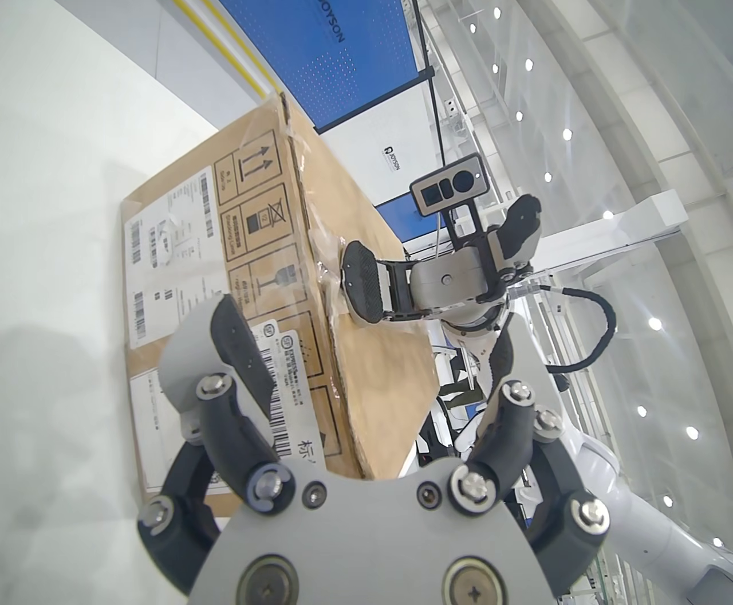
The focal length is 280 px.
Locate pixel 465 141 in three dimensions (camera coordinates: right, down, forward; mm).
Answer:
(2011, -3518, 5840)

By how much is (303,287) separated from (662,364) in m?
7.35

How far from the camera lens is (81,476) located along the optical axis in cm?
14.6

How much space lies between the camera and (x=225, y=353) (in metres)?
0.09

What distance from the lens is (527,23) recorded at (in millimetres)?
4994

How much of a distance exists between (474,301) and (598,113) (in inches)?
278.76

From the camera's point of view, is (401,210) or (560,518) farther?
(401,210)

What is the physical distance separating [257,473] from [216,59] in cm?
206.7

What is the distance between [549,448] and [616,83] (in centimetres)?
708.1

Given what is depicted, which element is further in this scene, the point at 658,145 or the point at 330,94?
the point at 658,145

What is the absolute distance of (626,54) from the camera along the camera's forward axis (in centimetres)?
420.2

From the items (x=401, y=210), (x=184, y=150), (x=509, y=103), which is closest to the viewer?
(x=184, y=150)

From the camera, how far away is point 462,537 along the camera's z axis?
0.171 feet

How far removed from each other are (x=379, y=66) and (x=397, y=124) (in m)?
0.56

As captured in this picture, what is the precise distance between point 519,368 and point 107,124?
34.7cm

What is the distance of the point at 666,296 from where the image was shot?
4.64m

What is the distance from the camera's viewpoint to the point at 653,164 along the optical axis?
160.81 inches

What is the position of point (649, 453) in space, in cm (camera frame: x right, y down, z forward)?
(561.3, 305.9, 503.9)

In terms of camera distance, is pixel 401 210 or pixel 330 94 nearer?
pixel 330 94

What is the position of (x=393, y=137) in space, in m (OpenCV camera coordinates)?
(0.196, -1.577, 2.573)

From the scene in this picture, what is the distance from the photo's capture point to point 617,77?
13.948 feet

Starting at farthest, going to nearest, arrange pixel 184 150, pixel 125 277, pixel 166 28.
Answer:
pixel 166 28
pixel 184 150
pixel 125 277

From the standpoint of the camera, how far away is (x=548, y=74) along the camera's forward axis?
5144mm
